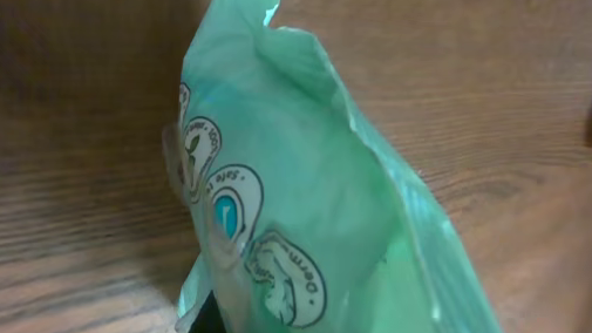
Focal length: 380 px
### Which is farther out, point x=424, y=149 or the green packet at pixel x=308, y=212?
Point x=424, y=149

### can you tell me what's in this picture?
a crinkled pale green plastic packet with round printed symbols is seen up close over a brown wood-grain surface.

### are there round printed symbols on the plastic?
yes, there are a few round white symbols printed on it.

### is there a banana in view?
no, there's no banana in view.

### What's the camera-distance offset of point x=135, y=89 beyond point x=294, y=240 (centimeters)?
3 centimetres

